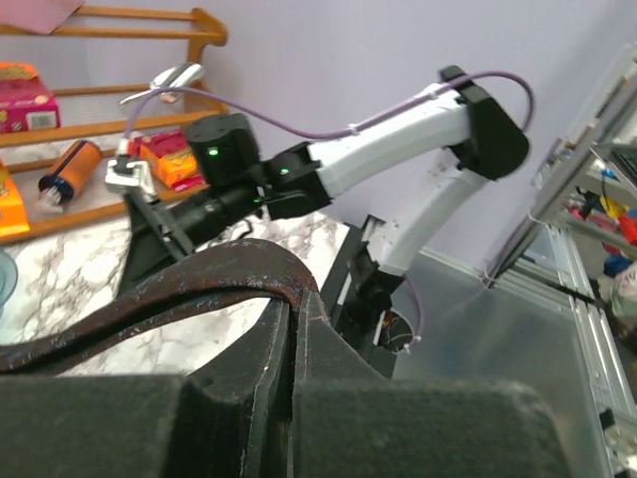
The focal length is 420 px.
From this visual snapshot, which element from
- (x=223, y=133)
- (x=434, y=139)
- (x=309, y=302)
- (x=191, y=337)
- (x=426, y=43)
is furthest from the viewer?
(x=426, y=43)

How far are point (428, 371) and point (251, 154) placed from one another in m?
0.471

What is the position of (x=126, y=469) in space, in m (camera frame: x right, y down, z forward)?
(-0.014, 0.016, 0.029)

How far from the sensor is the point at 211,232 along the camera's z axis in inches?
18.81

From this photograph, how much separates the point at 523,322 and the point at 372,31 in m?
0.654

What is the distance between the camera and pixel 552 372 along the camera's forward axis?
0.785 meters

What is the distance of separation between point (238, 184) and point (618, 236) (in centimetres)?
131.2

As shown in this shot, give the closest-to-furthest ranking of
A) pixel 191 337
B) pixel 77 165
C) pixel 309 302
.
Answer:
1. pixel 309 302
2. pixel 191 337
3. pixel 77 165

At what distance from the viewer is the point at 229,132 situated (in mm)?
439

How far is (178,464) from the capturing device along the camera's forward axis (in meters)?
0.034

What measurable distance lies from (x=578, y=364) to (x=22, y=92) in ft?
3.549

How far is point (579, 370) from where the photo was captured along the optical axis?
0.811 metres

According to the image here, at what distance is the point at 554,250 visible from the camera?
1.137 metres

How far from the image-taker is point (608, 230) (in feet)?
4.275

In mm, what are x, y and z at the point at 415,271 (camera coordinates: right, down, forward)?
(205, 69, 887)

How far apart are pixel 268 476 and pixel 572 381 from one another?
89.7 cm

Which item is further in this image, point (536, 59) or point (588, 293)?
point (588, 293)

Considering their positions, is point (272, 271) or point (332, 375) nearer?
point (332, 375)

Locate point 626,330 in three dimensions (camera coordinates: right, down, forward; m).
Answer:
(1.668, 0.494, 2.245)

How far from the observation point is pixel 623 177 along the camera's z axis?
63.5 cm

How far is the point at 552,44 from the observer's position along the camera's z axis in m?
0.719

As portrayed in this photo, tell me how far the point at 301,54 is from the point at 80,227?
20.45 inches
